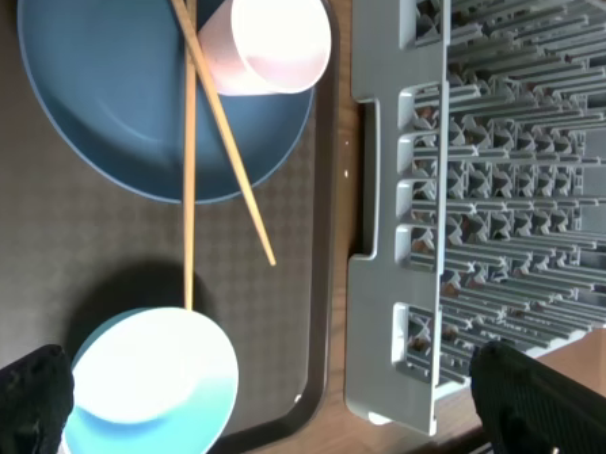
Prompt: how much to nudge the hand left or right for the blue plate at [101, 41]
Measure in cm. Positive means right.
Response: -11.3

Prompt: how much to nudge the hand left or right for the brown serving tray at [56, 248]
Measure in cm. Positive means right.
Response: -14.1

Prompt: Is the separation between the pink cup at [267, 33] and the tool tip below 50 cm? Answer yes or no.
Response: yes

Prompt: Homework: in the wrist camera image, how far above or below the gripper axis is the blue plate at [101, 41] in cm? Use signs: + is up.
Response: 4.5

Prompt: how far do I still have to push forward to be even with the blue plate at [101, 41]
Measure in cm.
Response: 24.6

Prompt: What's the remaining forward stroke to the brown serving tray at [56, 248] in cm?
Response: 18.0

